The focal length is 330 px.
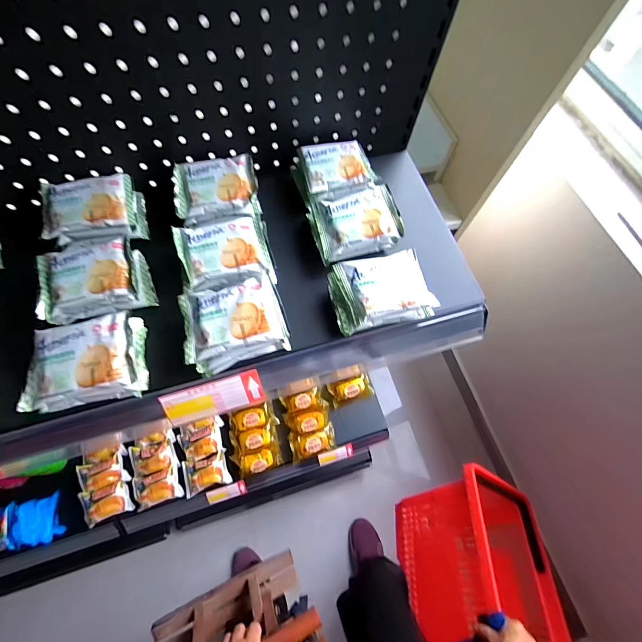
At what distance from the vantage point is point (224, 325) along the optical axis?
29.3 cm

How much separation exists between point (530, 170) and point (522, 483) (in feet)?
3.027

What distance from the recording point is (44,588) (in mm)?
1225

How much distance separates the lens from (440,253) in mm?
403

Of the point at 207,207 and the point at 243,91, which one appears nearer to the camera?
the point at 243,91

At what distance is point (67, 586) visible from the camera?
1.253m

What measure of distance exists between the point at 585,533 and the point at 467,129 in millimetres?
1127

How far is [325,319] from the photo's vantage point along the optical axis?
344 mm

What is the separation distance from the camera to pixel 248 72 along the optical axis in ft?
0.437

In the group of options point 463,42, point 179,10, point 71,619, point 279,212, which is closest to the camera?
point 179,10

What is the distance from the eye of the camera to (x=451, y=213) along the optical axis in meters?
0.741

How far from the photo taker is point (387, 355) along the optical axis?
5.622 ft

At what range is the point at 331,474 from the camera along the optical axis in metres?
1.172

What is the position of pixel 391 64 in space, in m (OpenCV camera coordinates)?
(0.072, -0.262, 0.333)

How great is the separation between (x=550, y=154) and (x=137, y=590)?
2001 millimetres

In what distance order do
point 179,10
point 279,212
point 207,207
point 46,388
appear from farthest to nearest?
point 279,212 → point 207,207 → point 46,388 → point 179,10

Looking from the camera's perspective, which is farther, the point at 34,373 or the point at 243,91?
the point at 34,373

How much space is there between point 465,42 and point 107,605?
2070mm

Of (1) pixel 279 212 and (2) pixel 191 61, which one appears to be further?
(1) pixel 279 212

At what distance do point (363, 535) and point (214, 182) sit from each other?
1103mm

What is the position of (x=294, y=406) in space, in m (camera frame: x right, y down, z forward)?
(-0.066, 0.217, 0.827)

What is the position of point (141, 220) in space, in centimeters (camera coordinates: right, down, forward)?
(-20.5, -11.5, 37.3)

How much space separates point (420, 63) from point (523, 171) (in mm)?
588
